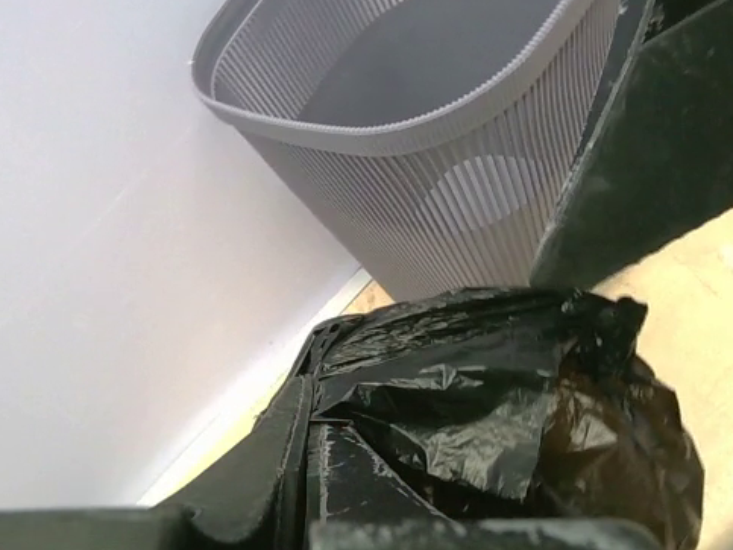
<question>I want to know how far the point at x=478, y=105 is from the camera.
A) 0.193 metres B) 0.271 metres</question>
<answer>B</answer>
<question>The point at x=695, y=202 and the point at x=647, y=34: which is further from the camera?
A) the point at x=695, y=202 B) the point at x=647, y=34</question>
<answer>A</answer>
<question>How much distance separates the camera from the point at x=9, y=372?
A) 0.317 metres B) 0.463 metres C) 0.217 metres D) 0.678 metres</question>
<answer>B</answer>
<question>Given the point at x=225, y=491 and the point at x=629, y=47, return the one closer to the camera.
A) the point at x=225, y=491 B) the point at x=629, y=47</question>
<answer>A</answer>
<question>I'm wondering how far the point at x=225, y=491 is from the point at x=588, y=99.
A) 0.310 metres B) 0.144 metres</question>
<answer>A</answer>
